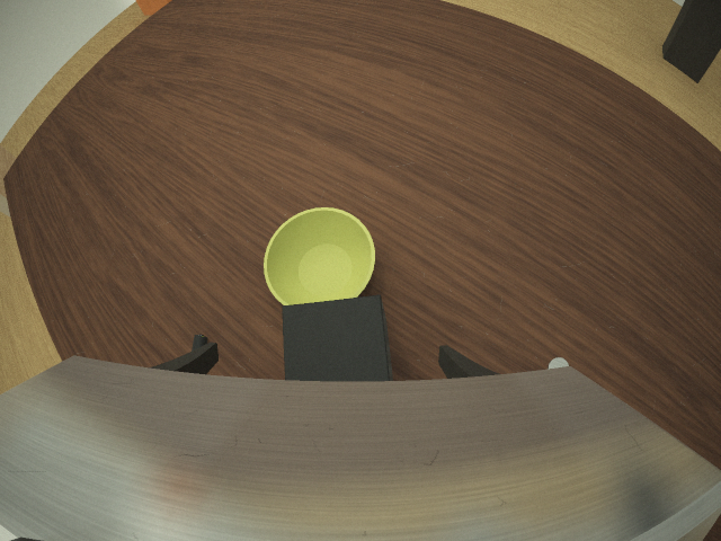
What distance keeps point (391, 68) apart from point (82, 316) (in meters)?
0.545

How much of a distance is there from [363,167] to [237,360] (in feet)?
0.785

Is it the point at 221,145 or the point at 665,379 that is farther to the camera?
the point at 221,145

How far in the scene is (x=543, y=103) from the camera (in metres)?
0.364

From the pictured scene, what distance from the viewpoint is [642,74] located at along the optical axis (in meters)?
1.155

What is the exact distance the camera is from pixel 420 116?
1.222 feet

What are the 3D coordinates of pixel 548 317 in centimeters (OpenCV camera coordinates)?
(17.5, 4.4, 27.8)

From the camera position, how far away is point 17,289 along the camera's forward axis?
1.177m

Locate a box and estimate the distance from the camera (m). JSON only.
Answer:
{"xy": [337, 340], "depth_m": 0.209}

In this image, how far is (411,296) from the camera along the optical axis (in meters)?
0.302

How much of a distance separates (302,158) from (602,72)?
49.9 centimetres

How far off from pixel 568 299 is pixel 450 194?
0.160 metres

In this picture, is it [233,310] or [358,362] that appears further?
[233,310]

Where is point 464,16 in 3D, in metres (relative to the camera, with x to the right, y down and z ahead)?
(0.182, -0.443, 0.450)

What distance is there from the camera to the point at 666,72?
3.801 feet

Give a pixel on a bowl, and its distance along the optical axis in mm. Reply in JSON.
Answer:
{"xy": [319, 257], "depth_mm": 321}

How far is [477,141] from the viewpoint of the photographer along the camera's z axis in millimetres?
352

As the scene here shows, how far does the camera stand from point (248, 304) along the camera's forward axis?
31.8 centimetres
